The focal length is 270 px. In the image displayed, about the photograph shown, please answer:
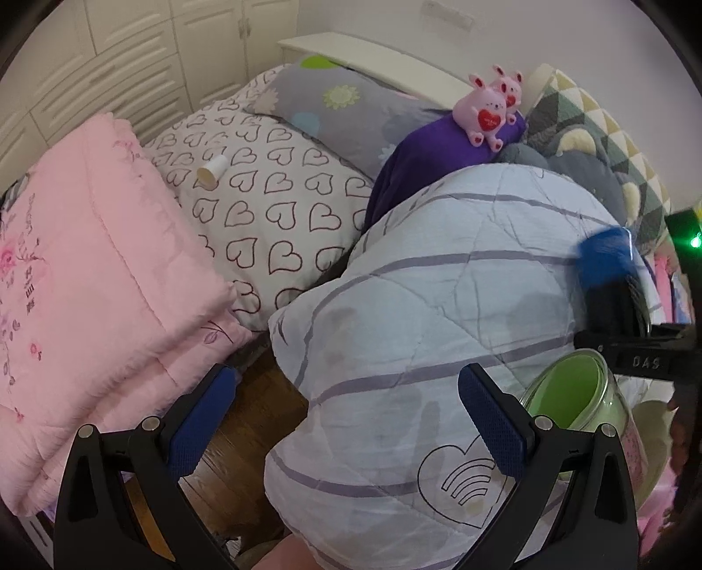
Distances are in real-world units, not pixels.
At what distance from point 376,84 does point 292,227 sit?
59.5cm

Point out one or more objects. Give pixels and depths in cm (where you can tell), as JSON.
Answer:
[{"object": "folded pink quilt", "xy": [97, 281]}, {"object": "small cream tube", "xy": [213, 171], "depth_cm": 62.9}, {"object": "grey pillow", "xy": [347, 101], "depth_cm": 69.0}, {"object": "pale blue quilt", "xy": [430, 307], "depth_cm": 14.4}, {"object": "purple cushion", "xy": [439, 140], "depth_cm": 43.0}, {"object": "clear jar", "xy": [579, 395]}]

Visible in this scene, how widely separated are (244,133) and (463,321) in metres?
0.911

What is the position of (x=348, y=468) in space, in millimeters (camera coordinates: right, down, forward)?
(2, 90, 114)

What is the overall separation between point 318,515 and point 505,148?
0.794m

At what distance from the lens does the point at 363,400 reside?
5.01 inches

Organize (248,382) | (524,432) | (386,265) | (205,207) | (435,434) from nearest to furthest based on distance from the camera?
(524,432) < (435,434) < (386,265) < (205,207) < (248,382)

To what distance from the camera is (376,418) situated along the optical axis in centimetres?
12.1

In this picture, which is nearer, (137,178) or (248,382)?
(137,178)

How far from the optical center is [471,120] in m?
0.426

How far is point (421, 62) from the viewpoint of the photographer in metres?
0.843

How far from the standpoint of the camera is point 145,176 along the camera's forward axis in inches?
16.60

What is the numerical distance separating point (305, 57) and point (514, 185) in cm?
104.2

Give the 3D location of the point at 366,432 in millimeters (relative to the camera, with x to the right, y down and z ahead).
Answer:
(11, 71, 120)

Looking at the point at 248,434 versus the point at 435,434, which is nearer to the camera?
the point at 435,434

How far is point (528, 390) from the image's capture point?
0.425ft

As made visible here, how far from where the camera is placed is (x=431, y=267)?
155 millimetres

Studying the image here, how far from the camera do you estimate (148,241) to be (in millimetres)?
359
